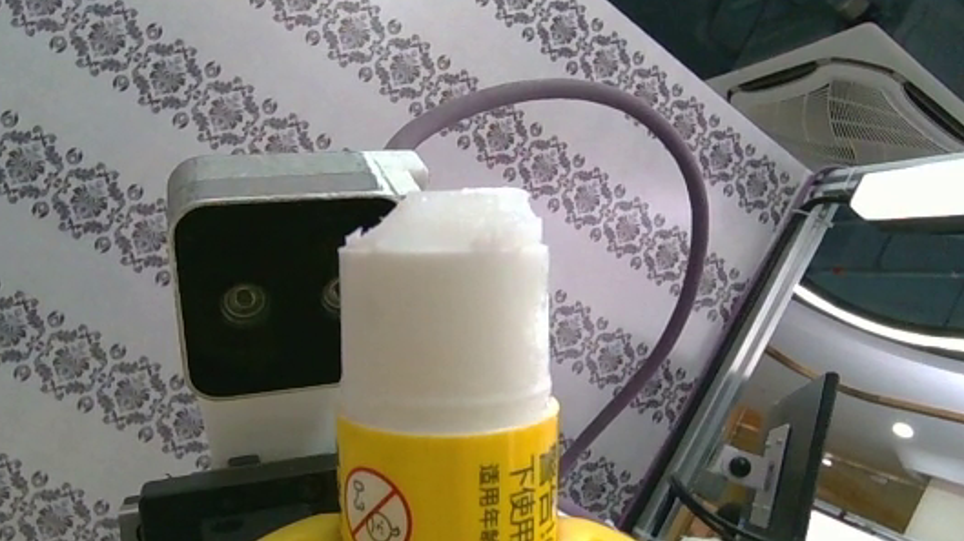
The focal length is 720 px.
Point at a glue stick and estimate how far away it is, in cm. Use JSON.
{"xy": [447, 425], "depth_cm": 7.2}
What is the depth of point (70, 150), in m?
0.636
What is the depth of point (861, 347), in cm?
419.8
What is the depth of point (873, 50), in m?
2.454
